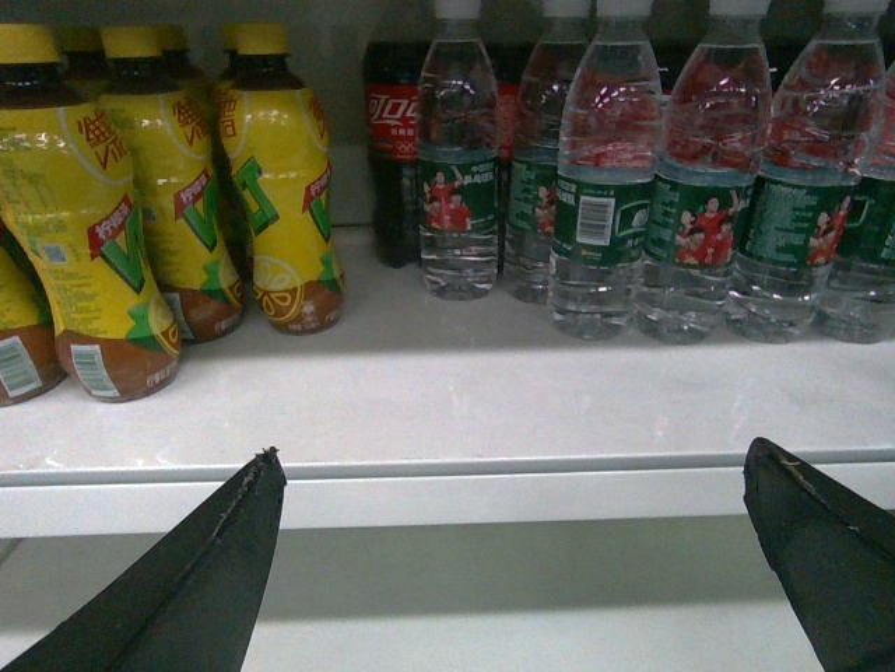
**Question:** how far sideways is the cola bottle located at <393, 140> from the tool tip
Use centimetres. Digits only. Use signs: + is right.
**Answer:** -6.0

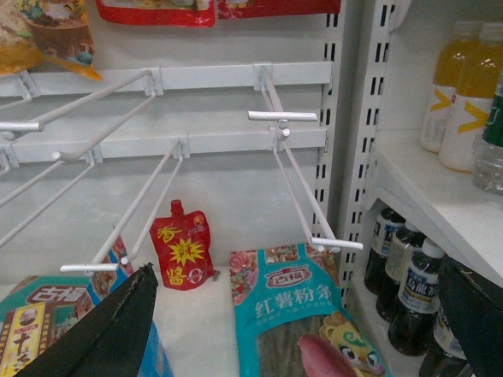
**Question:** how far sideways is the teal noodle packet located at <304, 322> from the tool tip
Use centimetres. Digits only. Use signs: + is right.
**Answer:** 5.0

